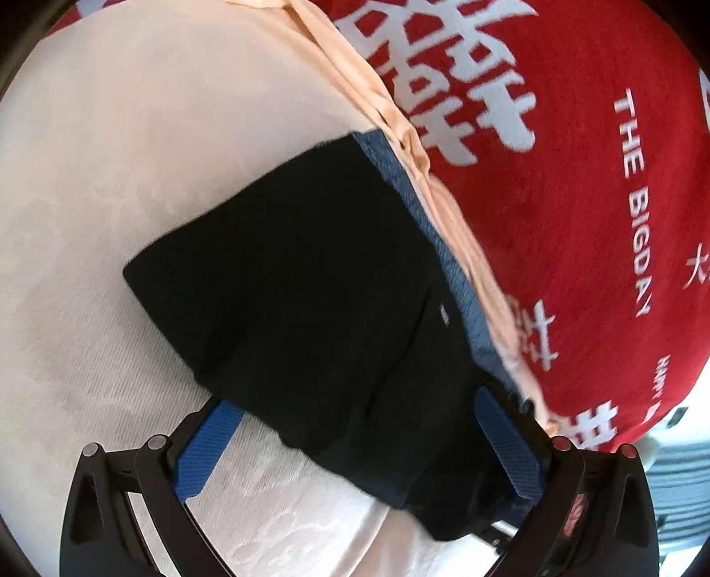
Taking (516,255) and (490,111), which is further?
(516,255)

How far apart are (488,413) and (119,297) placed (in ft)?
0.505

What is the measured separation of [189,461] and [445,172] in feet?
0.938

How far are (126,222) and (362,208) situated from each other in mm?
125

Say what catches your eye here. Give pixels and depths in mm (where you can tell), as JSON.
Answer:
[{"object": "cream sheet", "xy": [109, 176]}, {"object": "fuzzy red blanket", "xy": [580, 199], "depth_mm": 193}, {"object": "tiny label", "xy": [443, 312]}, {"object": "black pants", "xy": [302, 276], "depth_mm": 128}]

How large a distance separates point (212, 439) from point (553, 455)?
0.359 feet

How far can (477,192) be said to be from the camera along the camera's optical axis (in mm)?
238

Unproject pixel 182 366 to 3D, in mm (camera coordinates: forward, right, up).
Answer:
(103, -78, -34)

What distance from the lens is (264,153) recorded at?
0.143 m

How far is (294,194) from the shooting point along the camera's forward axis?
0.130m

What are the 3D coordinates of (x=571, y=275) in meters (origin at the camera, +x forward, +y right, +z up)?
(0.239, 0.240, 0.018)

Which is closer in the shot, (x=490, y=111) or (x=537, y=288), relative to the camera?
(x=490, y=111)

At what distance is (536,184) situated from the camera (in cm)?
20.0

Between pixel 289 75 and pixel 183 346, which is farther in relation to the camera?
pixel 289 75

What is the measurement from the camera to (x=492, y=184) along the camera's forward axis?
0.731 feet

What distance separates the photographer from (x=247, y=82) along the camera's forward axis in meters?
0.136

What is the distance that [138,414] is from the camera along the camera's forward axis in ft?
0.268

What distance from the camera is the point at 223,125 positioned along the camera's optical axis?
0.124m
